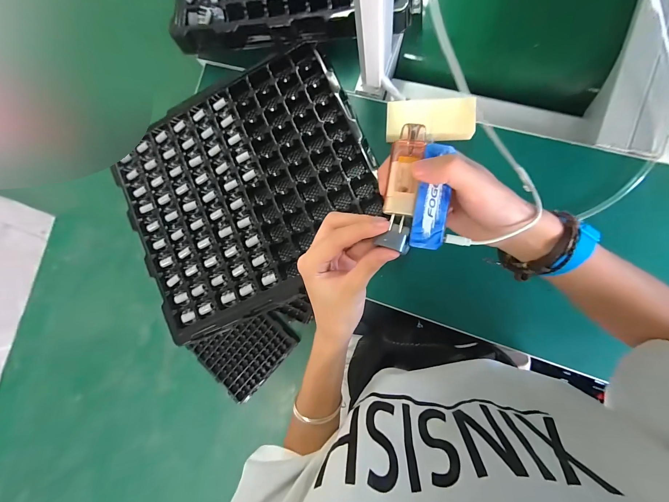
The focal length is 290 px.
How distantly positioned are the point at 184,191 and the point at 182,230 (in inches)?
2.56

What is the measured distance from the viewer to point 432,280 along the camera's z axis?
1.422ft

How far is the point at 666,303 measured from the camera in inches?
10.05

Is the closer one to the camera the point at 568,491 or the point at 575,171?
the point at 568,491

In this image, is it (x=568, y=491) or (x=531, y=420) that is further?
(x=531, y=420)

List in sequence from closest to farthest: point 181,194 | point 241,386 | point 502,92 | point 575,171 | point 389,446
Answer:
point 389,446 → point 575,171 → point 181,194 → point 502,92 → point 241,386

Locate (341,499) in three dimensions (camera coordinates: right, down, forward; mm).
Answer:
(5, 185, 212)

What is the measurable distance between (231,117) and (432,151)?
371 millimetres

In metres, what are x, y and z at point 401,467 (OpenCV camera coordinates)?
(0.056, 0.181, 0.238)

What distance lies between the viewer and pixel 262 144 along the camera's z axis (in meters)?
0.450

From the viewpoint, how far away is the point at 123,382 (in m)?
1.340

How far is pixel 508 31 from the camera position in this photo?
48.2 cm

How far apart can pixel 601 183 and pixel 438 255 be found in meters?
0.235

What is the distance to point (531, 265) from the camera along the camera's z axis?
0.850 feet

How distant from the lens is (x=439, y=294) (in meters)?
0.432

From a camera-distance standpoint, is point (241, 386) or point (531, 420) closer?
point (531, 420)

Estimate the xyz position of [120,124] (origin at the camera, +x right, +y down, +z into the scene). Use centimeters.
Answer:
(-119.3, -70.4, 159.2)

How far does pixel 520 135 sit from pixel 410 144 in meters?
0.285

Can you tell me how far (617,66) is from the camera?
0.395 m

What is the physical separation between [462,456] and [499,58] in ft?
2.008

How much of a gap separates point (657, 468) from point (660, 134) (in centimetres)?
40.5

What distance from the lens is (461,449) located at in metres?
0.234

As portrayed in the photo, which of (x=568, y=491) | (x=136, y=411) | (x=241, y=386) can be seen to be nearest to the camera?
(x=568, y=491)
